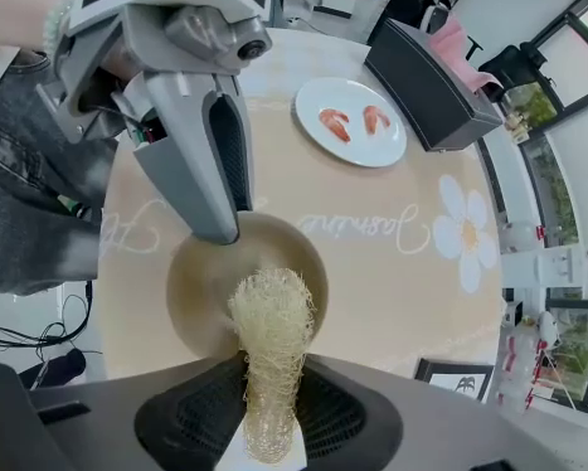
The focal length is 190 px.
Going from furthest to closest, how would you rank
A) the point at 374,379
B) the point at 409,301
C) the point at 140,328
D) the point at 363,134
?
the point at 363,134, the point at 409,301, the point at 140,328, the point at 374,379

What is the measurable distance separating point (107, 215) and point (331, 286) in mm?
263

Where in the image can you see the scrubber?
(270, 314)

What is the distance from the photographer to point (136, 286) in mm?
152

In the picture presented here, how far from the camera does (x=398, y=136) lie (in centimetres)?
24.0

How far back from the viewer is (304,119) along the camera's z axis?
21.8cm

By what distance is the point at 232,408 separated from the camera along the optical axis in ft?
0.212

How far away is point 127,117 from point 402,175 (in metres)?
0.282

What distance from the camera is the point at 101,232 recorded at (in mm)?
153

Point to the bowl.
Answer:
(199, 296)

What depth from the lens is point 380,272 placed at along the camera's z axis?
0.204 meters

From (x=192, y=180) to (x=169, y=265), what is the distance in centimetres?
12.4

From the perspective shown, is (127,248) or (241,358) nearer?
(241,358)

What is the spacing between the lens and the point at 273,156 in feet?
0.682

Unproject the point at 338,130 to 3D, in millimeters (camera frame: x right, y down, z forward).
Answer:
(56, -131, 226)

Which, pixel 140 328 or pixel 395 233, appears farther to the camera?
pixel 395 233

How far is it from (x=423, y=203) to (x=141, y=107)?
0.298 m

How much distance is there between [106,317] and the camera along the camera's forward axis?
136mm

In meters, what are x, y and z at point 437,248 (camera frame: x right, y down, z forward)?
(0.193, 0.013, 0.228)
